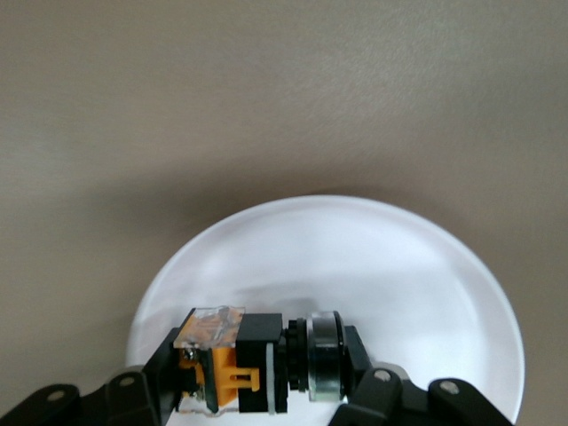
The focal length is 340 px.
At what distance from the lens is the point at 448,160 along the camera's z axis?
0.514ft

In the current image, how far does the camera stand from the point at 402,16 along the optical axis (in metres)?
0.145

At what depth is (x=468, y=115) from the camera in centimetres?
15.2

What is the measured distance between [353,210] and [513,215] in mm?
77

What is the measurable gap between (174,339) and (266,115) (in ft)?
0.345

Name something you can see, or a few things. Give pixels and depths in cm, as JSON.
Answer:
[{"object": "pale round plate", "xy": [373, 257], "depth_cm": 16.4}, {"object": "orange switch", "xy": [232, 364], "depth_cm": 12.7}]

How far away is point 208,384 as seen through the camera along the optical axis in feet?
0.412

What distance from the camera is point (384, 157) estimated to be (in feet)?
0.519

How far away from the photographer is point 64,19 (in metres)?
0.153

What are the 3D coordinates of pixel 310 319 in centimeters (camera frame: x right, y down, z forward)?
(1.0, 4.4, 14.3)

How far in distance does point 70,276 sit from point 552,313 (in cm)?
24.9

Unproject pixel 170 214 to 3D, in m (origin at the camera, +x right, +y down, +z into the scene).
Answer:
(-0.057, 0.000, 0.171)

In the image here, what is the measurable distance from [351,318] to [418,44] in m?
0.130

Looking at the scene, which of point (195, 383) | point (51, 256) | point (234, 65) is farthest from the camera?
point (51, 256)

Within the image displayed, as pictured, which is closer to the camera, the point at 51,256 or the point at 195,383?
the point at 195,383

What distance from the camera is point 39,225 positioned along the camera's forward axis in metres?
0.177

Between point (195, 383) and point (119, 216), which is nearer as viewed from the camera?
point (195, 383)

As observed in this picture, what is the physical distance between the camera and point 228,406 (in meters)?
0.130
